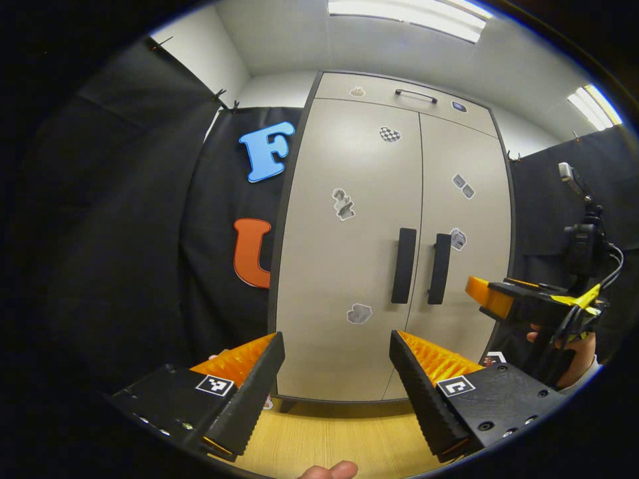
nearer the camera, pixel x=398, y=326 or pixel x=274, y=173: pixel x=398, y=326
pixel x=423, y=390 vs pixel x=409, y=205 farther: pixel x=409, y=205
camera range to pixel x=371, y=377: 33.8 cm
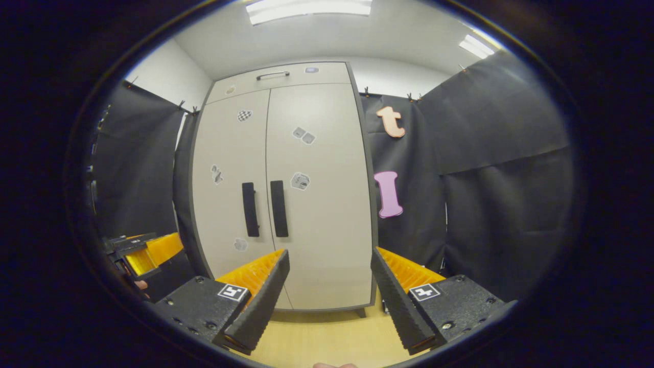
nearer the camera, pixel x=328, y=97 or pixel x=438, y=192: pixel x=328, y=97
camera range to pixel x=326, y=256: 38.8 cm
